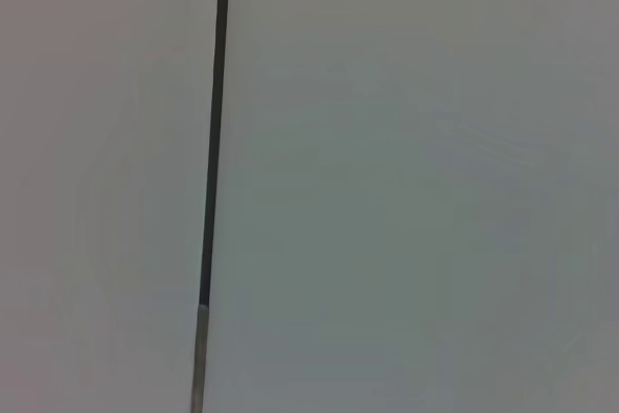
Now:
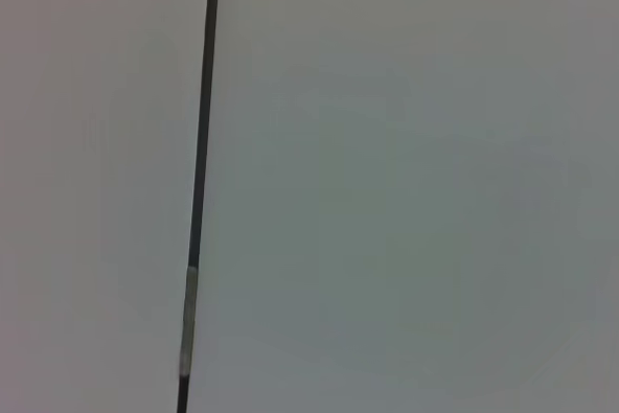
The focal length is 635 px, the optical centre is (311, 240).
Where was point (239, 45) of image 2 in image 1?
[248, 82]
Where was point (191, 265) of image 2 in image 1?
[202, 302]
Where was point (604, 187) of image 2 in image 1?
[615, 216]
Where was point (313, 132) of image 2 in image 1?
[322, 167]
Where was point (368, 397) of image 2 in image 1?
out of view
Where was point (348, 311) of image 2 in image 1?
[360, 345]
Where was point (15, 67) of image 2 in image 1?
[23, 109]
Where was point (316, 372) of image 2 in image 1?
[329, 409]
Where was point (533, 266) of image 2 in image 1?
[546, 296]
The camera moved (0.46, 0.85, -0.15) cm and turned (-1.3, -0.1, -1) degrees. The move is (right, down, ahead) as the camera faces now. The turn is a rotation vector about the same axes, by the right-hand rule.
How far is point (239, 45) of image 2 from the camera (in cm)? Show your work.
In image 1: (248, 82)
Lens distortion: small
Corrected for the turn = (248, 82) rotated by (1.3, 0.1, 1) degrees = (252, 66)
Parallax in y = 66 - 45 = 21 px
Pixels from centre = 66 - 240 = -174 px
Depth = (focal length · move down - pixels from centre · move ahead) / parallax = (635 · 0.85 - (-174) · (-0.15)) / 21 = (539.75 - 26.1) / 21 = 513.65 / 21 = 24.5 cm
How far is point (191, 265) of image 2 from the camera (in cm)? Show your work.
In image 1: (202, 302)
Lens distortion: small
Corrected for the turn = (202, 302) rotated by (1.3, 0.1, 1) degrees = (202, 286)
Parallax in y = 286 - 265 = 21 px
Pixels from centre = 286 - 240 = 46 px
Depth = (focal length · move down - pixels from centre · move ahead) / parallax = (635 · 0.85 - 46 · (-0.15)) / 21 = (539.75 - (-6.9)) / 21 = 546.65 / 21 = 26.0 cm
